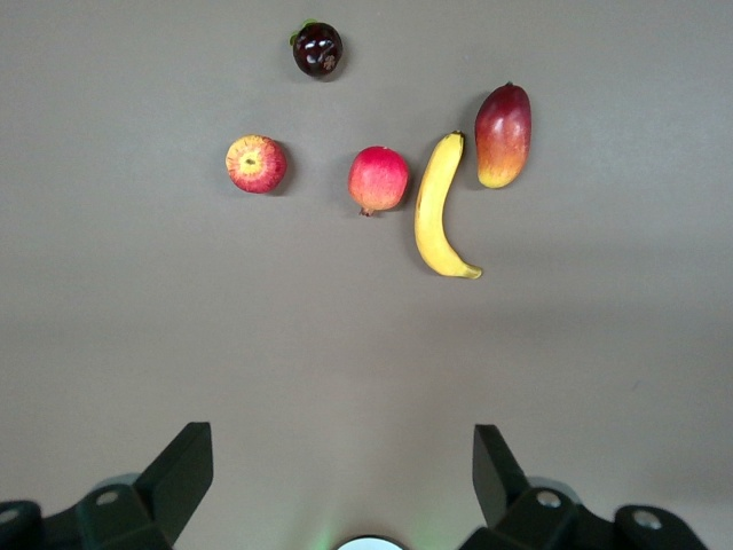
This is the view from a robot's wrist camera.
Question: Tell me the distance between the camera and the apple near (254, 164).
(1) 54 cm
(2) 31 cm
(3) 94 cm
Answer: 1

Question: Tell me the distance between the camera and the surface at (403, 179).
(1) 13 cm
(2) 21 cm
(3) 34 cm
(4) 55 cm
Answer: 4

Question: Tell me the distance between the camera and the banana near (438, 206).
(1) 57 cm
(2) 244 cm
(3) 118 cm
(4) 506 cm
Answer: 1

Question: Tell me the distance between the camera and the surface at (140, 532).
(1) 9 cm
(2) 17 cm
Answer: 1

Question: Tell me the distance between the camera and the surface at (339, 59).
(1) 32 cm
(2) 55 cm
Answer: 2

